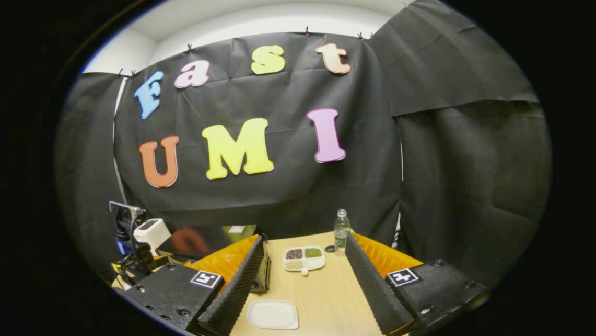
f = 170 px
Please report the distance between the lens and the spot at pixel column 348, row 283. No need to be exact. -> 40 centimetres
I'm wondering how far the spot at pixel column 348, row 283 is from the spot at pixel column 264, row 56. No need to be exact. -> 129 centimetres
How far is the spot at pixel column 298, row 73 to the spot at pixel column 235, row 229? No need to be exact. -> 92 centimetres
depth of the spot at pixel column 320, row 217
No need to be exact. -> 84 centimetres
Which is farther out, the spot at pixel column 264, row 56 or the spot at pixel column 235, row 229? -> The spot at pixel column 264, row 56
